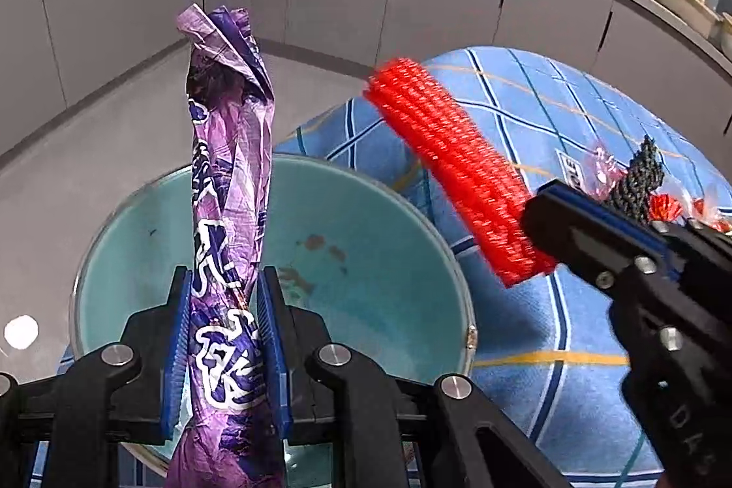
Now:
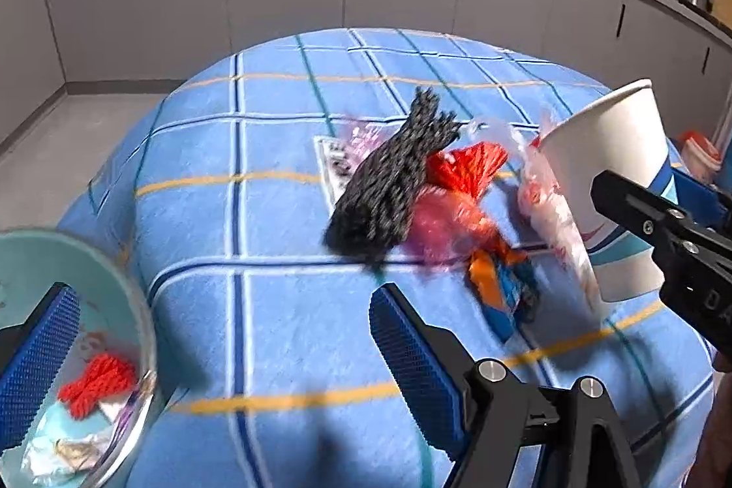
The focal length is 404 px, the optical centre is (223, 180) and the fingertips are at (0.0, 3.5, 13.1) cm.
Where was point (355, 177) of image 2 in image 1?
[616, 192]
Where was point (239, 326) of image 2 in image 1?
[556, 292]
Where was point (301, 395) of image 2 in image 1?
[605, 354]
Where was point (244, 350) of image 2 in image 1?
[563, 312]
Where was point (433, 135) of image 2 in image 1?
[654, 177]
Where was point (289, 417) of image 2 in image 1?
[587, 372]
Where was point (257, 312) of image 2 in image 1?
[562, 284]
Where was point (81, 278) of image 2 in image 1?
[354, 224]
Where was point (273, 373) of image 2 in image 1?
[585, 334]
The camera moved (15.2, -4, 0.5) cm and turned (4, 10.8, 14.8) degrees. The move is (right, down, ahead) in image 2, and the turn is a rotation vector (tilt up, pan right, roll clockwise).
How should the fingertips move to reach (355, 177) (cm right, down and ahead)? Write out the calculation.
Same point in image 1: (616, 192)
Lens distortion: too large to triangulate
Estimated depth ≈ 21.3 cm
Right of the camera ≈ 7.3 cm
Down from the camera ≈ -0.2 cm
Offset = (right, down, depth) − fingertips = (7.3, -0.2, 21.3) − (0.0, 3.5, 13.1) = (7.3, -3.7, 8.2) cm
Would the fingertips close on that exact spot? no
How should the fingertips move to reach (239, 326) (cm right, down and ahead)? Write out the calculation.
Same point in image 1: (556, 292)
Lens distortion: too large to triangulate
Estimated depth ≈ 18.1 cm
Right of the camera ≈ 0.8 cm
Down from the camera ≈ 6.9 cm
Offset = (right, down, depth) − fingertips = (0.8, 6.9, 18.1) − (0.0, 3.5, 13.1) = (0.8, 3.4, 5.0) cm
Would the fingertips close on that exact spot? no
